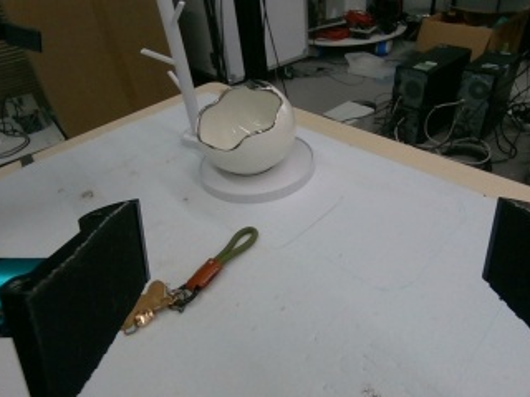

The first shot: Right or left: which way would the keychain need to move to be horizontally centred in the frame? right
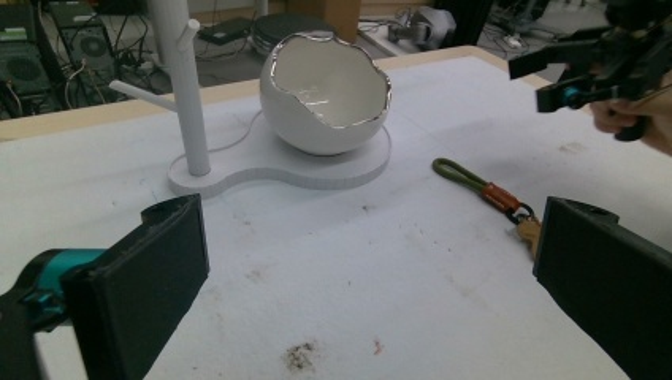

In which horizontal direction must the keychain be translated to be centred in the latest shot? left
